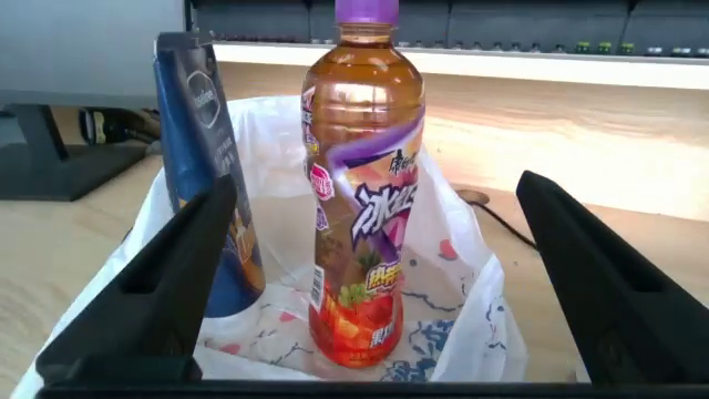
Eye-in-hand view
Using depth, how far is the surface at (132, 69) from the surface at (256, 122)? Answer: Close to 0.258 m.
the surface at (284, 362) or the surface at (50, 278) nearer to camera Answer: The surface at (284, 362) is nearer.
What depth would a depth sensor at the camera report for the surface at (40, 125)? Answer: It's about 0.507 m away.
